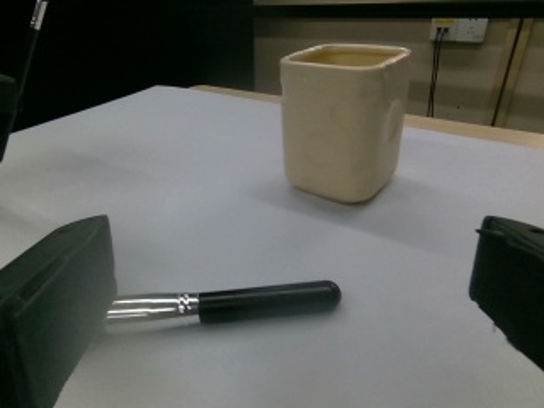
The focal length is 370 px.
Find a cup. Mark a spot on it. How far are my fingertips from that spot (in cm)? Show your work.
Where the fingertips would meet: pixel (287, 224), depth ~ 11.2 cm
Cup: pixel (344, 80), depth ~ 24.5 cm
Ahead = object depth - fingertip depth = 24.5 - 11.2 = 13.3 cm
Right of the fingertips ~ 4.9 cm
Down from the fingertips ~ -8.8 cm
Straight-line distance = sqrt(ahead**2 + right**2 + down**2) = sqrt(13.3**2 + 4.9**2 + (-8.8)**2) = 16.7 cm
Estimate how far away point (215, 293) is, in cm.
20.7
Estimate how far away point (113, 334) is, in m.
0.206
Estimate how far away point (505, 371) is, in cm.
17.0
